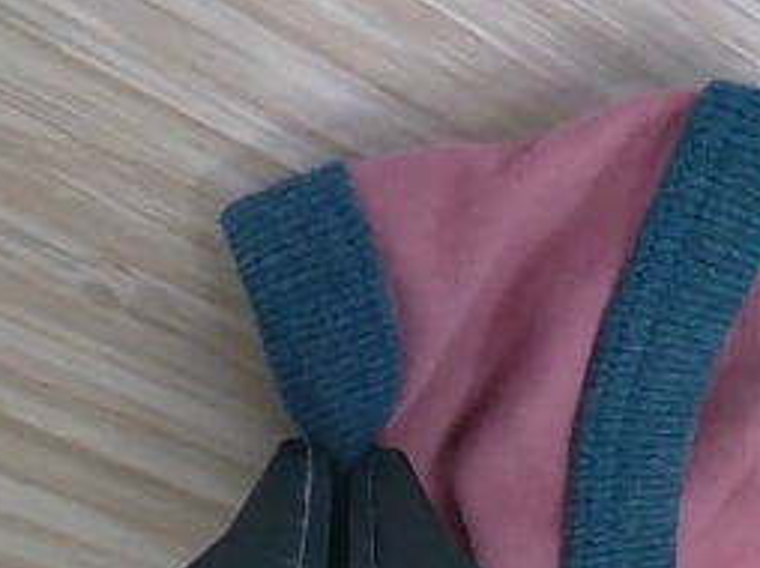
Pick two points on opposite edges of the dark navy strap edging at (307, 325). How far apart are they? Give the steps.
Physical span ≈ 1.6 cm
Endpoints: (263, 340), (388, 298)
Span in the image = √((388 − 263)² + (340 − 298)²) = 132 px
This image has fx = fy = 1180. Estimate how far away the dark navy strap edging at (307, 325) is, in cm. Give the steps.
Depth = focal length × physical span / span in the image = 1180 × 1.6 / 132 = 14.3 cm
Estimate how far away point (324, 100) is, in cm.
14.7
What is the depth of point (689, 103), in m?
0.15
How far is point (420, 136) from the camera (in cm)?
15.2
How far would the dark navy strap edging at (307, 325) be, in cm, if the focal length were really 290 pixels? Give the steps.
Depth = focal length × physical span / span in the image = 290 × 1.6 / 132 = 3.5 cm
